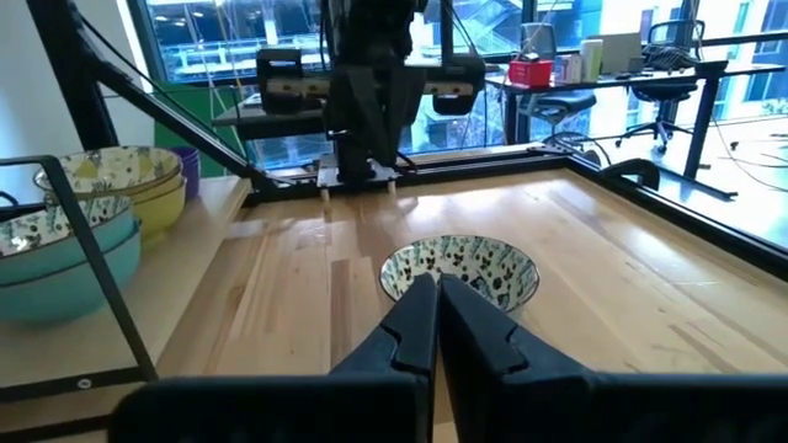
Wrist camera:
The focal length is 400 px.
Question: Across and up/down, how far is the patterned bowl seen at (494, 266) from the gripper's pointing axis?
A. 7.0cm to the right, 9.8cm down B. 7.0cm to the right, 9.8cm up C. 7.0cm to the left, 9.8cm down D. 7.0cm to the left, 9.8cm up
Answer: A

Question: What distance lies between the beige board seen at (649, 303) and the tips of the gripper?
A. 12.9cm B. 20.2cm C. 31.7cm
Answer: C

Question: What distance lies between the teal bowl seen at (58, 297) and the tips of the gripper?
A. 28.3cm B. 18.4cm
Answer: A

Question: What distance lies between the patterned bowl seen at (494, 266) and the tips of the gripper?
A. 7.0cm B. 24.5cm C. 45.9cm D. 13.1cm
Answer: B

